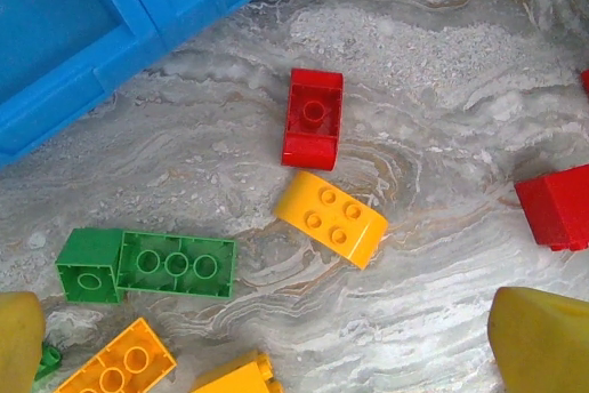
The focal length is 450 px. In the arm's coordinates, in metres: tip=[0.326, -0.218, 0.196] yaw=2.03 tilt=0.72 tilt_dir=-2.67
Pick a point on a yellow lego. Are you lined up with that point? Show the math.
Yellow lego: pixel (313, 206)
Spot straight below the gripper: (266, 289)
Gap right in the image: about 0.026 m
Gap up in the image: about 0.046 m
Image right, in the arm's axes = (cos(yaw), sin(yaw)) = (cos(2.03), sin(2.03)) = (-0.443, 0.896)
Image up, in the arm's axes = (-sin(yaw), cos(yaw)) = (-0.896, -0.443)
Move = gap right * image right + gap up * image up = 0.026 * (-0.443, 0.896) + 0.046 * (-0.896, -0.443) = (-0.053, 0.003) m
New position = tip + move = (0.326, -0.218) + (-0.053, 0.003) = (0.273, -0.215) m
Distance to move = sqrt((-0.053)^2 + 0.003^2) = 0.053 m
Lined up (within 0.02 m)? 0.053 >= 0.02, so no
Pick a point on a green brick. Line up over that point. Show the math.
Green brick: pixel (163, 263)
Spot straight below the gripper: (266, 289)
Gap right in the image: about -0.059 m
Gap up in the image: about 0.014 m
Image right, in the arm's axes = (cos(yaw), sin(yaw)) = (cos(2.03), sin(2.03)) = (-0.443, 0.896)
Image up, in the arm's axes = (-sin(yaw), cos(yaw)) = (-0.896, -0.443)
Move = gap right * image right + gap up * image up = -0.059 * (-0.443, 0.896) + 0.014 * (-0.896, -0.443) = (0.014, -0.059) m
New position = tip + move = (0.326, -0.218) + (0.014, -0.059) = (0.340, -0.277) m
Distance to move = sqrt(0.014^2 + (-0.059)^2) = 0.061 m
Lined up before the move (within 0.02 m)? 0.061 >= 0.02, so no
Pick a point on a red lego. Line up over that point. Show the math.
Red lego: pixel (569, 208)
Spot straight below the gripper: (266, 289)
Gap right in the image: about 0.165 m
Gap up in the image: about 0.042 m
Image right, in the arm's axes = (cos(yaw), sin(yaw)) = (cos(2.03), sin(2.03)) = (-0.443, 0.896)
Image up, in the arm's axes = (-sin(yaw), cos(yaw)) = (-0.896, -0.443)
Move = gap right * image right + gap up * image up = 0.165 * (-0.443, 0.896) + 0.042 * (-0.896, -0.443) = (-0.111, 0.129) m
New position = tip + move = (0.326, -0.218) + (-0.111, 0.129) = (0.215, -0.089) m
Distance to move = sqrt((-0.111)^2 + 0.129^2) = 0.170 m
Lined up before the move (within 0.02 m)? 0.170 >= 0.02, so no
